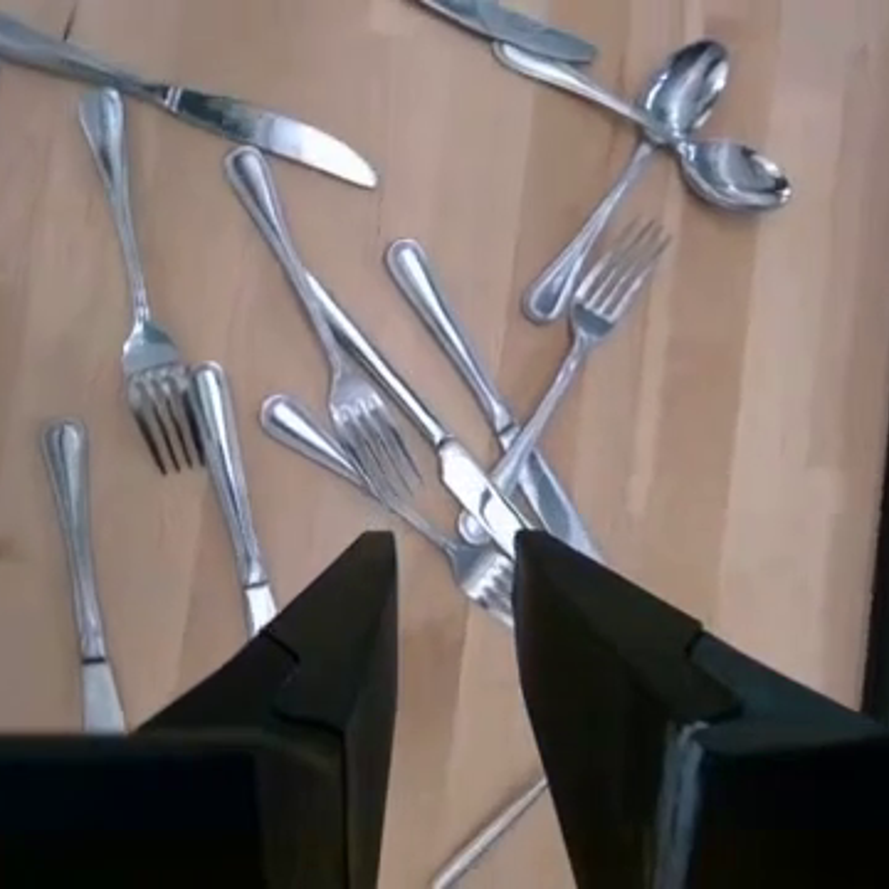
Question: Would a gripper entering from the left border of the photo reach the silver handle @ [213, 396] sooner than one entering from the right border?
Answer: Yes.

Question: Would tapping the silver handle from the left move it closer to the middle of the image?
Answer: Yes.

